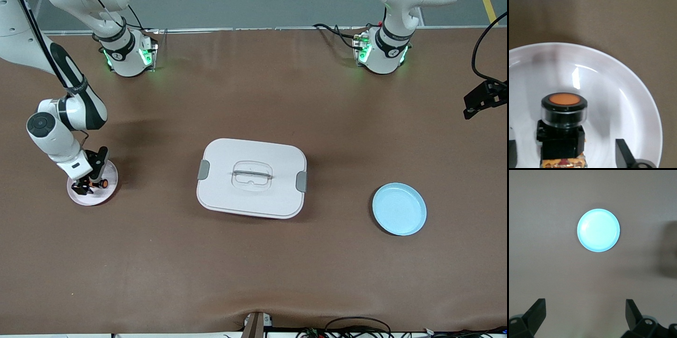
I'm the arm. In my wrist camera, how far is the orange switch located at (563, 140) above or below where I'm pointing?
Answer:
0.7 inches up
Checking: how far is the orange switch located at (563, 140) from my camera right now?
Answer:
5.1 inches
